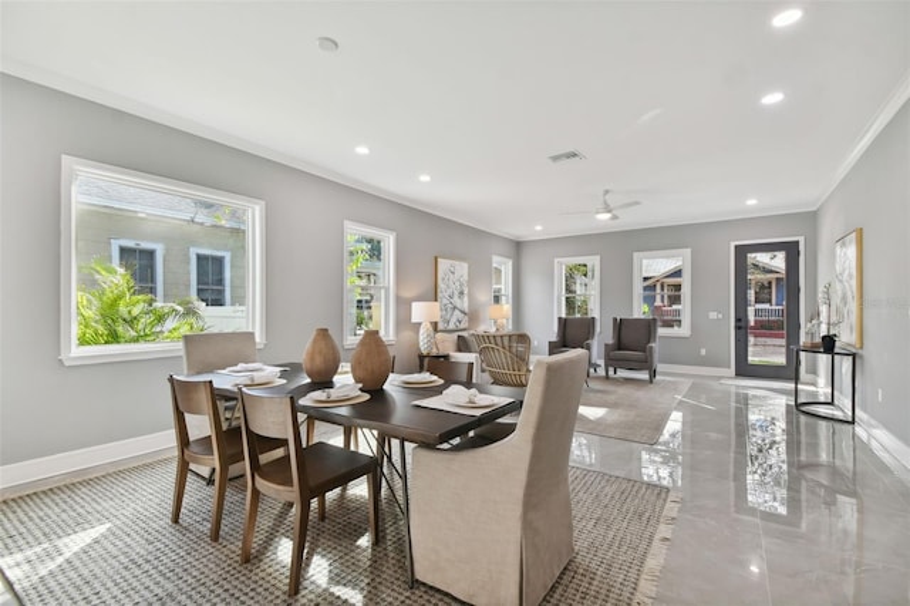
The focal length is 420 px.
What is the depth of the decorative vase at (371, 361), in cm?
228.1
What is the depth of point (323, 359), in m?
2.43
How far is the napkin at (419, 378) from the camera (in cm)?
243.4
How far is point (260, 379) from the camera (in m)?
2.42
